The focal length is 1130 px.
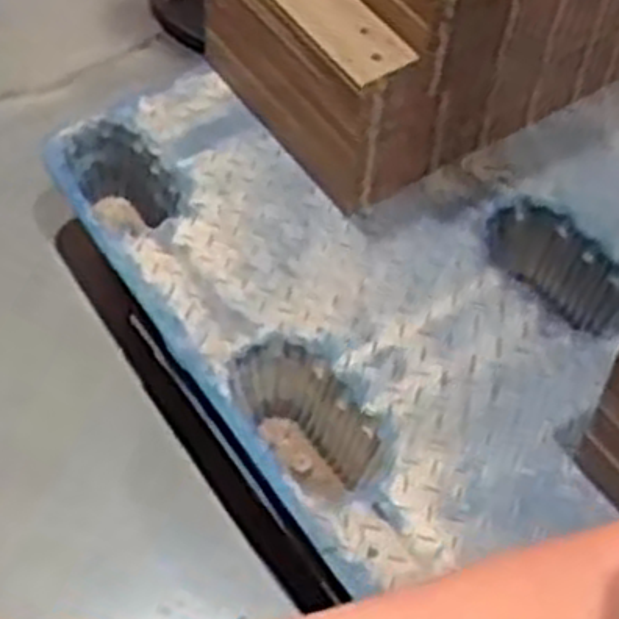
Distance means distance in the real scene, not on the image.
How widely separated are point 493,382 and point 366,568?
288 millimetres

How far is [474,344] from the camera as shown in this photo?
4.736 feet

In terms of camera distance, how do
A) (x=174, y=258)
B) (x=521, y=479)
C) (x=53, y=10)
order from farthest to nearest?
(x=53, y=10), (x=174, y=258), (x=521, y=479)

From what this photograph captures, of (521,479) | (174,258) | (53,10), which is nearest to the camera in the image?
(521,479)

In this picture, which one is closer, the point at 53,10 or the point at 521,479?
the point at 521,479

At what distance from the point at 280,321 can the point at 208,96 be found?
413mm

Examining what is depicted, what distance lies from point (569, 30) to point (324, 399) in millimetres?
607

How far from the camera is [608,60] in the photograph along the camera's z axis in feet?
5.530

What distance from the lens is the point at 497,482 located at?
1.346m

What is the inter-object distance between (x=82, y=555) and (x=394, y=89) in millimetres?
683

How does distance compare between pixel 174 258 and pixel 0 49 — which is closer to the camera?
pixel 174 258

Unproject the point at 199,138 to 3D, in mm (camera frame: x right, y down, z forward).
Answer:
(-160, -249, 1632)

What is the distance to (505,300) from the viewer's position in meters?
1.485

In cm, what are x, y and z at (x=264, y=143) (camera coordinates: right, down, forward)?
(-6.3, -23.9, 161.7)

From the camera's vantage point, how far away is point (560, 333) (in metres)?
1.458

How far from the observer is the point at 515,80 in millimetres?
1589

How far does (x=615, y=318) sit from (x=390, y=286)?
307 millimetres

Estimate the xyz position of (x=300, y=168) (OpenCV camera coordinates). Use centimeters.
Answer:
(-1.2, -19.9, 158.8)

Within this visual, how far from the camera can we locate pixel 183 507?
1.481 meters

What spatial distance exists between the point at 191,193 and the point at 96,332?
29.4 centimetres

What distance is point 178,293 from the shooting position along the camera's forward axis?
4.840 feet

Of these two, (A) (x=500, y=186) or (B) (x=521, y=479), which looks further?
(A) (x=500, y=186)

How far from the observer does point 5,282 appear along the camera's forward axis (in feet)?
5.831
